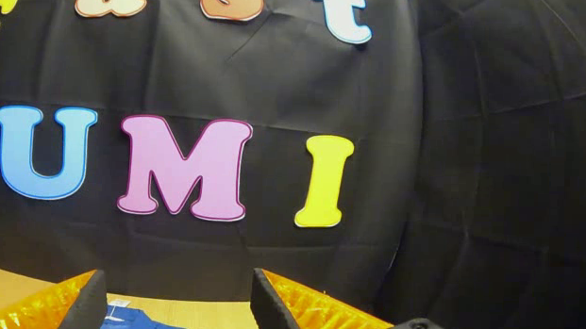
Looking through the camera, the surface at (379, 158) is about 931 millimetres away.
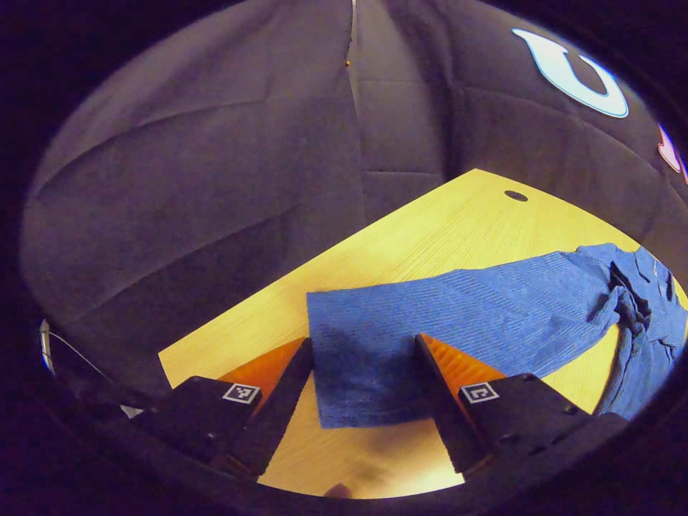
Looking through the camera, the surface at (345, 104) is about 528 millimetres away.
